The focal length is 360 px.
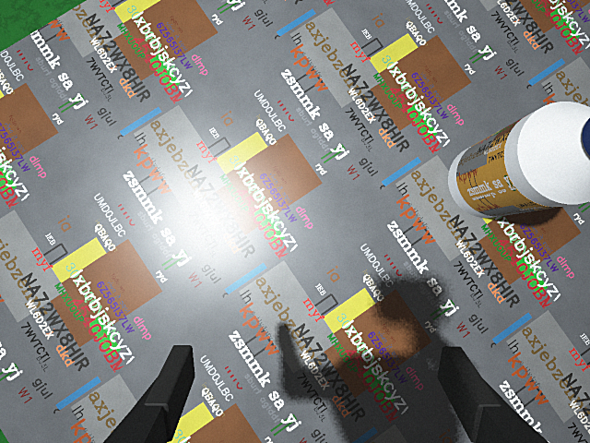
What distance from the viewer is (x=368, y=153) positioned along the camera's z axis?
1.001 feet

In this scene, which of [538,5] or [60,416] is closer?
[60,416]

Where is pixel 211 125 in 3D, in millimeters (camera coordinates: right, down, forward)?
(-71, -81, 303)

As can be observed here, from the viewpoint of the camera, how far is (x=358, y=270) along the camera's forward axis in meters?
0.30

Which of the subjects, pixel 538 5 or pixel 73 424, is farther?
pixel 538 5

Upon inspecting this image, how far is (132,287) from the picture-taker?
29.1cm

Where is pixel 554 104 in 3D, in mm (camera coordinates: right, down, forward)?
(155, -70, 214)

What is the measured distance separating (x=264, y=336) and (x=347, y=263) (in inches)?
3.55

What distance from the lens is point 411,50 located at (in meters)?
0.31

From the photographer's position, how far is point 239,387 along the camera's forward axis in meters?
0.29

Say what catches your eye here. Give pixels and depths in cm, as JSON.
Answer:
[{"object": "bottle", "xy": [526, 164], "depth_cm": 21.0}]

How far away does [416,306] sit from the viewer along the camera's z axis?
296 mm

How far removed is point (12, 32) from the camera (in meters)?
1.18

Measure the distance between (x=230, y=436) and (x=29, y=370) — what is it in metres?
0.17

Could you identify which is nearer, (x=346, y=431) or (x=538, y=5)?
(x=346, y=431)

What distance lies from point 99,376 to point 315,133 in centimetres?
26.4

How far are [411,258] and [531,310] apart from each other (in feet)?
0.36

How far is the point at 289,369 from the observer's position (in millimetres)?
289
